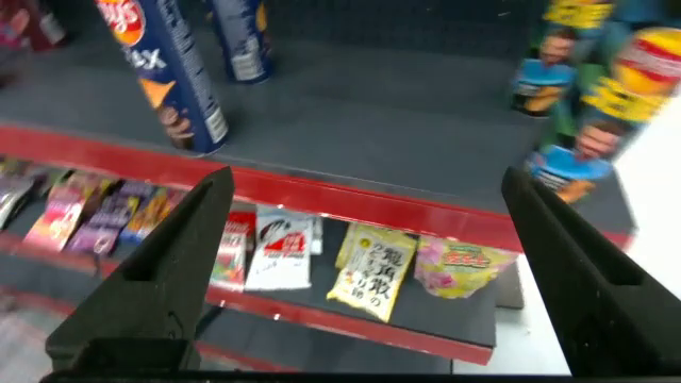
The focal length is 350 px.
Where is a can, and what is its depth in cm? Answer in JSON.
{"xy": [147, 22], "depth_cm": 26.9}
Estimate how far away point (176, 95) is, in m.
0.323
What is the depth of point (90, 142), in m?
0.421
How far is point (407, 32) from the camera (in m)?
0.534
